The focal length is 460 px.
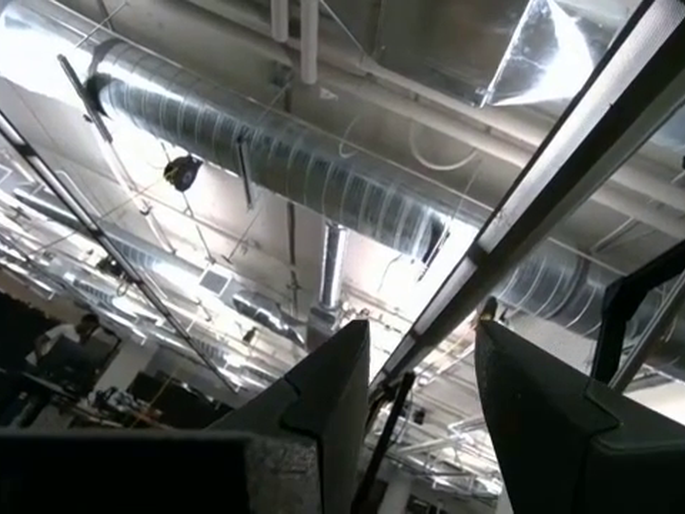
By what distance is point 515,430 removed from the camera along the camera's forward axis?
7.8 cm

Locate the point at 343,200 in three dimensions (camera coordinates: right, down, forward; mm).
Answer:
(10, -312, 2583)

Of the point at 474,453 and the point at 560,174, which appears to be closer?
the point at 560,174

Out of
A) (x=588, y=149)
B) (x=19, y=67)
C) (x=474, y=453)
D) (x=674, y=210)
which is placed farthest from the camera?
(x=474, y=453)

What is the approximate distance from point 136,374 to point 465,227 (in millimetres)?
4565

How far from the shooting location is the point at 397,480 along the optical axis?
5.230m

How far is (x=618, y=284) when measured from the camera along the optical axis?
81.1 centimetres

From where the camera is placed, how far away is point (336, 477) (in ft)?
0.220

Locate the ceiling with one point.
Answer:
[420,386]

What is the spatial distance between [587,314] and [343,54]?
6.220 feet

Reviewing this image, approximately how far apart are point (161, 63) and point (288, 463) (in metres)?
3.035

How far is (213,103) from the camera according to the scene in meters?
2.586

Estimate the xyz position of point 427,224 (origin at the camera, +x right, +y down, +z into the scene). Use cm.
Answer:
(46.7, -17.5, 249.8)

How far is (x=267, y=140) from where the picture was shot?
99.51 inches

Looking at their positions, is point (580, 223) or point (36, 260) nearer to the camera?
point (580, 223)

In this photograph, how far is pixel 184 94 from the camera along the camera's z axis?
2614mm

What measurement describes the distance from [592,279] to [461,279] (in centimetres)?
87.0

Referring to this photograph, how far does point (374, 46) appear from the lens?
81.58 inches
